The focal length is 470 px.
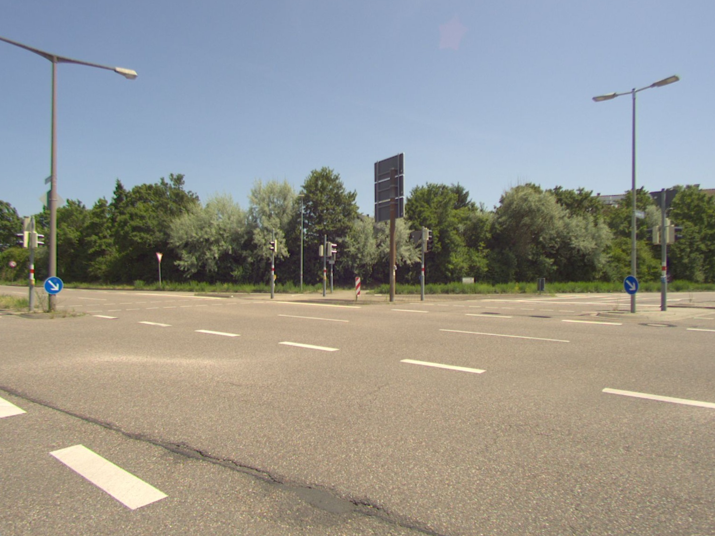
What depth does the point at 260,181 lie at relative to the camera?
38.8 metres

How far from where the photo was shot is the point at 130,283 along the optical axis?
43.4m

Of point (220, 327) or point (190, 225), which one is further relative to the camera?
point (190, 225)

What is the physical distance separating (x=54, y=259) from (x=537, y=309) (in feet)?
168

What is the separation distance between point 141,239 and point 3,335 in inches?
1273

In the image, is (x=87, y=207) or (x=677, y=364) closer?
(x=677, y=364)

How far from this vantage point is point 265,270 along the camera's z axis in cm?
3803

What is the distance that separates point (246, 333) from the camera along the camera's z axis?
10.5 meters

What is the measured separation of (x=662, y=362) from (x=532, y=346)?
81.1 inches

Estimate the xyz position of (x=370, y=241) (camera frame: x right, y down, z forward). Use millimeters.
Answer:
(958, -2120, 38109)

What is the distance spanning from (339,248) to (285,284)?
536 centimetres

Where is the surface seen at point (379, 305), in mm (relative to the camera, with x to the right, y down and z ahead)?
(839, 1466, 18999)

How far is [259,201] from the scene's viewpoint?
38.3 metres

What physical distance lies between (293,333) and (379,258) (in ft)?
94.4

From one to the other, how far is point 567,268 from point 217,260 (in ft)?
105

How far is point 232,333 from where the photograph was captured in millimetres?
10350

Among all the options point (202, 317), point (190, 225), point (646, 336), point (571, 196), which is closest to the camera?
point (646, 336)

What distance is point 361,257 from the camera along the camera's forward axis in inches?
1475

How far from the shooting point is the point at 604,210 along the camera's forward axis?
54496 mm

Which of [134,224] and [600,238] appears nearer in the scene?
[134,224]

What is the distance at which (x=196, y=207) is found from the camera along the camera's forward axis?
1540 inches

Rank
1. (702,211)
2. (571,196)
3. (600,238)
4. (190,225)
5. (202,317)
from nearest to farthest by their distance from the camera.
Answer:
(202,317), (190,225), (600,238), (571,196), (702,211)

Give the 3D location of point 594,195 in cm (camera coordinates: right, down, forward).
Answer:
(2271, -686, 4679)
